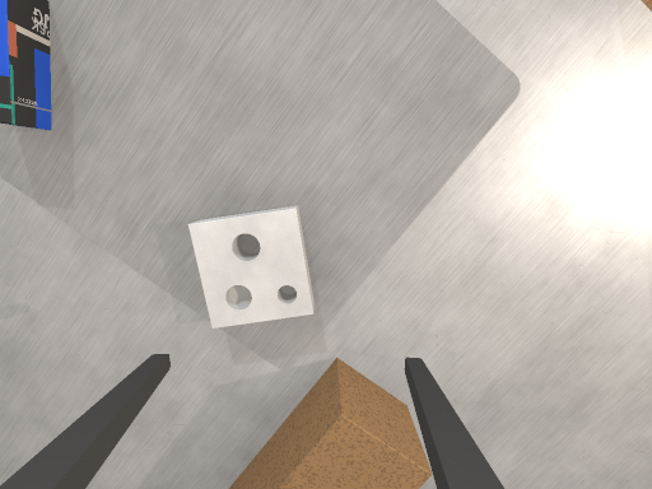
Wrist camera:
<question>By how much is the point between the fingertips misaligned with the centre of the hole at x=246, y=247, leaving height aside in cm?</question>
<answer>4.9</answer>
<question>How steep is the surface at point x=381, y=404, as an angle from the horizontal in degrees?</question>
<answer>90</answer>
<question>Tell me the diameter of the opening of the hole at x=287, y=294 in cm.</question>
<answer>1.6</answer>
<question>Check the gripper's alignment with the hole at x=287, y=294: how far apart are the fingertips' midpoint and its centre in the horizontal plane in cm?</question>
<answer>3.1</answer>
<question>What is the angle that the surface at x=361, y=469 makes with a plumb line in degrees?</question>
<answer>90</answer>
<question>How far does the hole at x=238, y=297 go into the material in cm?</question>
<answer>1.0</answer>
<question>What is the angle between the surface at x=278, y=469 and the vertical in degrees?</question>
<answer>0</answer>
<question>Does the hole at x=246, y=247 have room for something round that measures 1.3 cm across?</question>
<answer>Yes.</answer>
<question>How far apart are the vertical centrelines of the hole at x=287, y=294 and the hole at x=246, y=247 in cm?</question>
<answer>5.1</answer>
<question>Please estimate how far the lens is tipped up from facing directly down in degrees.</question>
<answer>11</answer>
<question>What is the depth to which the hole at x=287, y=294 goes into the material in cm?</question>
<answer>2.3</answer>
